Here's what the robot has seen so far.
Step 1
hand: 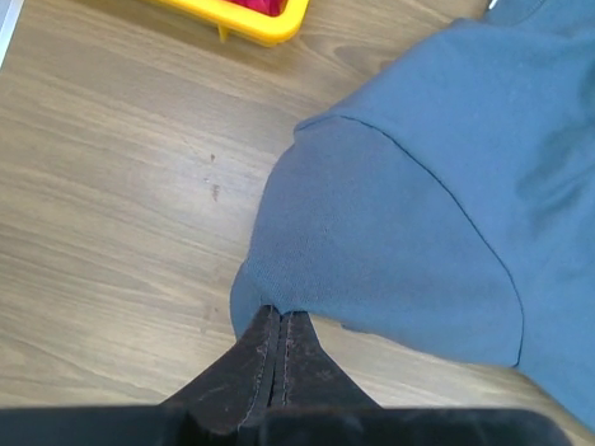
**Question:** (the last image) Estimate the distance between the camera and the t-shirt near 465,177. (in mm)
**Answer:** 353 mm.

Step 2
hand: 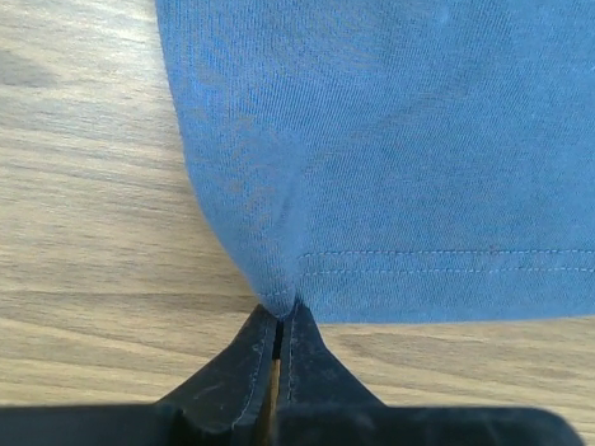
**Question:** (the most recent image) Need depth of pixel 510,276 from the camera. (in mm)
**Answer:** 149 mm.

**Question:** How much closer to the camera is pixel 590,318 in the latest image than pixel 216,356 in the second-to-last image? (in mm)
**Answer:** 209 mm.

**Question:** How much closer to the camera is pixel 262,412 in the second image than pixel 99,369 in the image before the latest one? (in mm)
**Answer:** 289 mm.

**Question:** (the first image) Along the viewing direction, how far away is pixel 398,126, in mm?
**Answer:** 332 mm.

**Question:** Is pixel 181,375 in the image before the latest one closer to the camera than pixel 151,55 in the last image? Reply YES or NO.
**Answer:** NO.

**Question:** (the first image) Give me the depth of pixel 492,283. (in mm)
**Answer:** 357 mm.

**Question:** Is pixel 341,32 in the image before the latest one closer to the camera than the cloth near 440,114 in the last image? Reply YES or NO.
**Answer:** NO.

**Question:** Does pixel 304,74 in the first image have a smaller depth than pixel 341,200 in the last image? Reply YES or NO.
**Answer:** NO.

